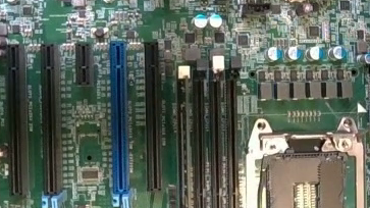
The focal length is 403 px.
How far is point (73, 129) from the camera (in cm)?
24.6
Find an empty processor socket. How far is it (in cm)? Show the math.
Position in the image: (304, 195)
Edge pixels: (267, 199), (342, 199)
Size in pixels = 342 - 267 = 75 px
True size ≈ 4.8 cm
Distance from the camera = focal length * true size / size in pixels = 403 * 4.8 / 75 = 25.8 cm
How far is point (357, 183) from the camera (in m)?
0.255
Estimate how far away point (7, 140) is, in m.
0.239
